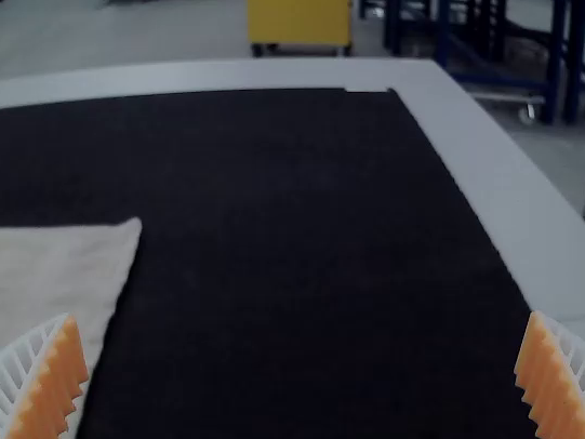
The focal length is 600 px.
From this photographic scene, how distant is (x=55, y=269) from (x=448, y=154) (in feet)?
1.528

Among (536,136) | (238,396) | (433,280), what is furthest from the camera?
(536,136)

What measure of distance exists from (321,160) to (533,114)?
2871mm

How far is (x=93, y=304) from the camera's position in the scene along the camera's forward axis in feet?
1.383

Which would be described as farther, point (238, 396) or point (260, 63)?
point (260, 63)

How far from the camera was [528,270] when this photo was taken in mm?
473

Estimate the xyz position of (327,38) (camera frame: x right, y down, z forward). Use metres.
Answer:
(0.222, -1.173, 3.691)

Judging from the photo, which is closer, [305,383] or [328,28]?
[305,383]

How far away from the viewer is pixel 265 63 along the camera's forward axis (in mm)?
1073

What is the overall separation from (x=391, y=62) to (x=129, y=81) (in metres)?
0.492

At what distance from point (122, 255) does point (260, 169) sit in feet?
0.682

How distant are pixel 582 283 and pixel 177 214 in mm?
373

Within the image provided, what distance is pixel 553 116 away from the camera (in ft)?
10.319

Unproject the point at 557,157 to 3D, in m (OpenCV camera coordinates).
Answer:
(1.312, -0.318, 2.681)

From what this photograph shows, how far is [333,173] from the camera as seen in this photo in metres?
0.630

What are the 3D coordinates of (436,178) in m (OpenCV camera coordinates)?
(0.153, -0.044, 0.622)

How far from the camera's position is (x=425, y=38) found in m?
4.214

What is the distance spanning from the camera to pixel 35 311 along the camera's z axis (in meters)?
0.410

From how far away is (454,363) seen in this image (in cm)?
37.3

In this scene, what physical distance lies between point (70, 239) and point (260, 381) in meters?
0.245

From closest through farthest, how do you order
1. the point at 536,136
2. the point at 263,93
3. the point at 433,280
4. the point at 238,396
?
the point at 238,396
the point at 433,280
the point at 263,93
the point at 536,136

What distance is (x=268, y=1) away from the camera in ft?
11.882
